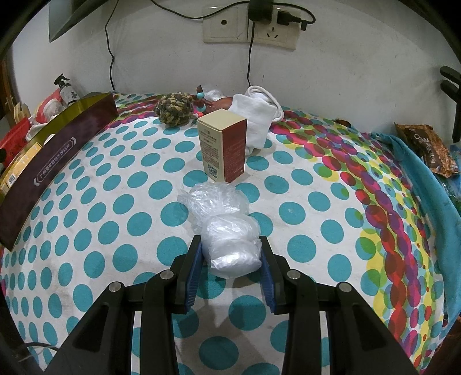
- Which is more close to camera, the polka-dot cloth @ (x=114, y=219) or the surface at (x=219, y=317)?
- The surface at (x=219, y=317)
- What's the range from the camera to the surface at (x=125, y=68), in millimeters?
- 309 millimeters
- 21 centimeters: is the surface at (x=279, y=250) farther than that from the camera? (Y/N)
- N
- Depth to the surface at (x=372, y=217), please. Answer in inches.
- 5.6 inches
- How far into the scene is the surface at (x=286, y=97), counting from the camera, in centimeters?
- 28.4 centimeters
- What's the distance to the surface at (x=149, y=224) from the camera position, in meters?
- 0.137 meters
